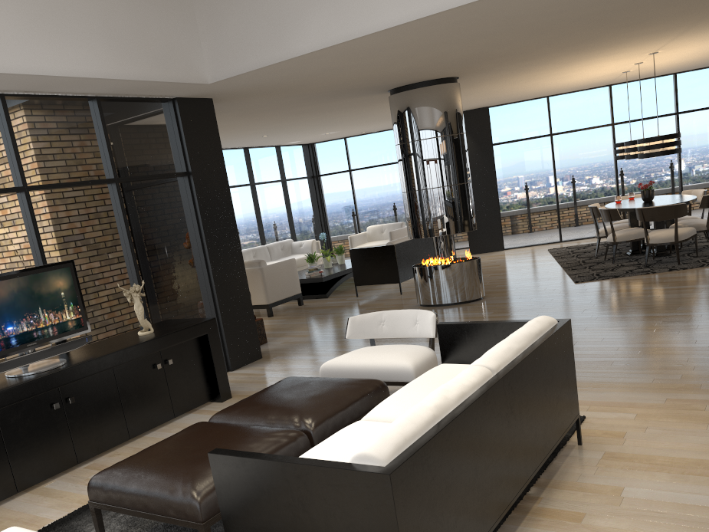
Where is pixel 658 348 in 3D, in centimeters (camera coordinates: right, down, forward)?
(246, 67, 543)

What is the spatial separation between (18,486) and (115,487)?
164 centimetres

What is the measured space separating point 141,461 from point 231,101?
4.95m

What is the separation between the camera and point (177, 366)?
558 centimetres

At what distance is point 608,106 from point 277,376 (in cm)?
924

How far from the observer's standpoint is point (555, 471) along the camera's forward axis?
11.6 ft

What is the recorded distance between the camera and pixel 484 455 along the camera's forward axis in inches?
105

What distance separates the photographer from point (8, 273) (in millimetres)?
4693

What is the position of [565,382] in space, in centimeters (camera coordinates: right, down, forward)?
(114, 63, 360)

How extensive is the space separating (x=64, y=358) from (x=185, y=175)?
93.0 inches

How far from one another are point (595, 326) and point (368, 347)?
2.55 metres

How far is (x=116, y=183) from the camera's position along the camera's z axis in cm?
603

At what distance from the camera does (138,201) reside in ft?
20.6

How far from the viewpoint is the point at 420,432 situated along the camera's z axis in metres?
2.34

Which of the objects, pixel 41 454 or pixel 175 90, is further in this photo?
pixel 175 90

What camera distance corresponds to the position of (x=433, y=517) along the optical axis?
228 cm

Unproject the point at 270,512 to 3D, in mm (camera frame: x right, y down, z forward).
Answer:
(-304, 894, 2386)

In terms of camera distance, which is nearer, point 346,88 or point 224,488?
point 224,488

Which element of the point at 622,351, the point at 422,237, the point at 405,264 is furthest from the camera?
the point at 405,264

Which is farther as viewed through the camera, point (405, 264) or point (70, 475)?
point (405, 264)

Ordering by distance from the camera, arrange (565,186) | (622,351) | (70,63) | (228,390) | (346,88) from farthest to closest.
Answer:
(565,186), (346,88), (228,390), (622,351), (70,63)

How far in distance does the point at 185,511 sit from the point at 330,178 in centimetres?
1265

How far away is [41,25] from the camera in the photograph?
16.2ft
